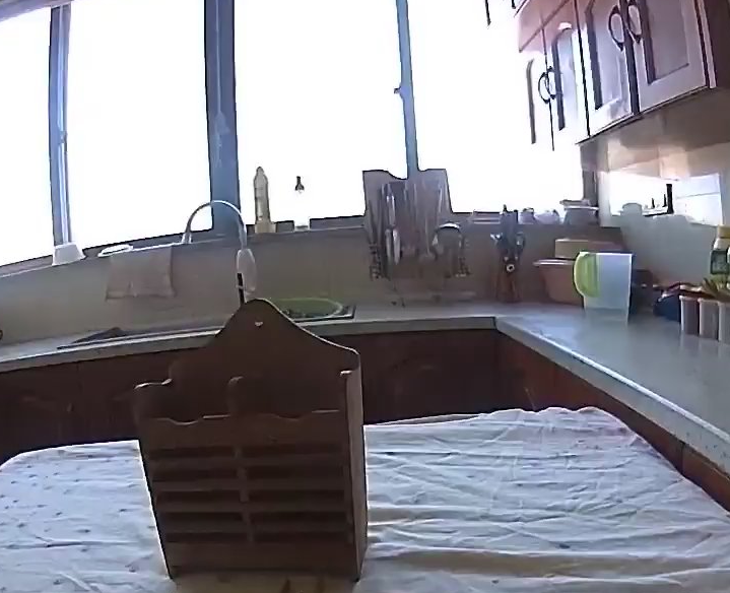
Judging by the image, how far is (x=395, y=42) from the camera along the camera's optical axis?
2223 millimetres

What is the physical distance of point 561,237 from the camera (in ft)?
6.73

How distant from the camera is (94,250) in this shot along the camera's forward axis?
2.22 meters

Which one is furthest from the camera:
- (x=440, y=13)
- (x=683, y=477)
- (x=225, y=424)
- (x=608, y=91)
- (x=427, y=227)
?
(x=440, y=13)

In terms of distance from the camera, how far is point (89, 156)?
7.345ft

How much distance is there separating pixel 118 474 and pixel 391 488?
0.31 metres

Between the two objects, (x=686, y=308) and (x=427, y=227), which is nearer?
(x=686, y=308)

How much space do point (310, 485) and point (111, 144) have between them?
2199 millimetres

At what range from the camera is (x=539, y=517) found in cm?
46.1

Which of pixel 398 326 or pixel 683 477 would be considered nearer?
pixel 683 477

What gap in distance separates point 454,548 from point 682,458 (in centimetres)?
32.1

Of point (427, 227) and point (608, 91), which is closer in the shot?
point (608, 91)

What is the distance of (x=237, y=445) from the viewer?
0.39 meters

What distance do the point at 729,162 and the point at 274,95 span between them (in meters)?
1.54

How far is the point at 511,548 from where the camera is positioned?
0.41 metres

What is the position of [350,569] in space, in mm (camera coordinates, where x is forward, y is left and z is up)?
(387, 10, -180)

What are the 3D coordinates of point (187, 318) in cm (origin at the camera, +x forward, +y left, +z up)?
(201.7, 58.2, -5.5)

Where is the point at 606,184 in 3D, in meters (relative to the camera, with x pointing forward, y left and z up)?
(2.145, -0.856, 0.447)

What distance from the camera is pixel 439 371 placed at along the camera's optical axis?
151.8 cm

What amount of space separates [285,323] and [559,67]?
1.58m

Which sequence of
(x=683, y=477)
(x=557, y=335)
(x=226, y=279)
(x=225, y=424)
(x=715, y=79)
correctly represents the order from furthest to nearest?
(x=226, y=279) > (x=557, y=335) > (x=715, y=79) > (x=683, y=477) > (x=225, y=424)

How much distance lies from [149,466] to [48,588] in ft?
0.42

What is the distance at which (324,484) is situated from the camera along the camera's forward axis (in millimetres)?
384
